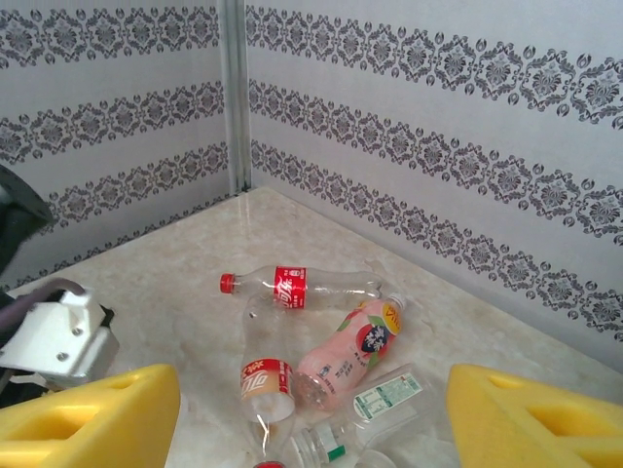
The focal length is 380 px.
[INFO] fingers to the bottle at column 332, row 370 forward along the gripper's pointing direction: 10.0 inches.
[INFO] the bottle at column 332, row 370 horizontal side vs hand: Right.
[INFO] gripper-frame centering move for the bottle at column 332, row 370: 0.9 inches right and 9.8 inches down.
